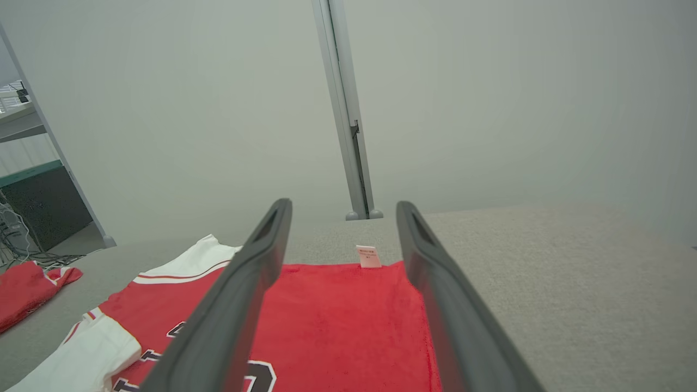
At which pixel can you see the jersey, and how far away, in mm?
(337, 310), 268 mm

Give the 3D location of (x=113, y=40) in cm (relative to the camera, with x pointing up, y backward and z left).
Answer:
(41.5, -69.0, 62.9)

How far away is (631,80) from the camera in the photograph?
0.53 metres

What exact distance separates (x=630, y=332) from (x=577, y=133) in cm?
56.0

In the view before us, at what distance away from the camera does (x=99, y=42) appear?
2.288 ft

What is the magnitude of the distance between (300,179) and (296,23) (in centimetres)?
38.5

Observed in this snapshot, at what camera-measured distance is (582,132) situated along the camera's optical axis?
1.942ft

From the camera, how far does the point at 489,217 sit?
0.41 metres

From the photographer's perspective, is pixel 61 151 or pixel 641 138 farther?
pixel 61 151

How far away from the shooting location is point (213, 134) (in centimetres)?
75.0

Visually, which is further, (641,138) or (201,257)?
(641,138)

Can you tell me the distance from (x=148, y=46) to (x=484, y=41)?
0.83 meters

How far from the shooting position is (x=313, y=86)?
2.150ft

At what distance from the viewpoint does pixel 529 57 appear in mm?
554

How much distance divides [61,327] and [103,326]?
0.337 ft

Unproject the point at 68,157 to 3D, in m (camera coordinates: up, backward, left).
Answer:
(0.121, -0.874, 0.952)

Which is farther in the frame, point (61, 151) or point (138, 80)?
point (61, 151)

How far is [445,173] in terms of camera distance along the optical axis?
686mm
